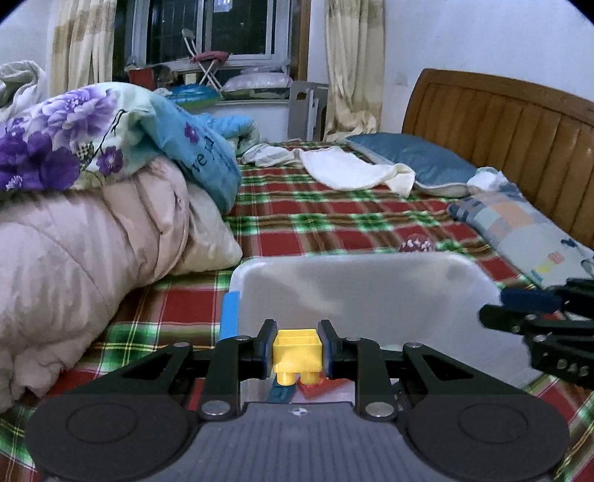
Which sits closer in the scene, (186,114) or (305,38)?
(186,114)

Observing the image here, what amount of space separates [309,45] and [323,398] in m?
2.174

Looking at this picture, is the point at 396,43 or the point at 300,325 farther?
the point at 396,43

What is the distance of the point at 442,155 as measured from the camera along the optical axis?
95.1 cm

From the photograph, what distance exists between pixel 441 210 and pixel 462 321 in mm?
571

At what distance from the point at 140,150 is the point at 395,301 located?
1.350ft

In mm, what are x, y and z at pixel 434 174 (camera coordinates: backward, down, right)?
(-849, -310, 482)

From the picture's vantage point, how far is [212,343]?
0.350m

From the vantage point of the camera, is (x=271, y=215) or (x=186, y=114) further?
(x=271, y=215)

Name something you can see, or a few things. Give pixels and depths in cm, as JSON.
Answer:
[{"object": "red-green plaid bedsheet", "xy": [334, 207], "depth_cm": 72.7}, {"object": "yellow toy brick", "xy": [297, 350], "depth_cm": 11.8}, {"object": "blue strip", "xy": [280, 393], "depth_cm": 27.9}, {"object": "translucent plastic container", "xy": [371, 289], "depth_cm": 30.2}]

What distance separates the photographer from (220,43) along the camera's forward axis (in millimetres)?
1876

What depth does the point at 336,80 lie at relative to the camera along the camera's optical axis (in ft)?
5.225

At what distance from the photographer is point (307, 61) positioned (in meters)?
1.650

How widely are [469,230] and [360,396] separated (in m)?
0.764

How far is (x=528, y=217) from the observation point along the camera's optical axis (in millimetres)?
589

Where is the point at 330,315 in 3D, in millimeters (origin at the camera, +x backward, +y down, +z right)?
(-312, 61, 38)

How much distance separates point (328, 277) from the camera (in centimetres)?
28.7

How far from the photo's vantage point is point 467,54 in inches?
35.46
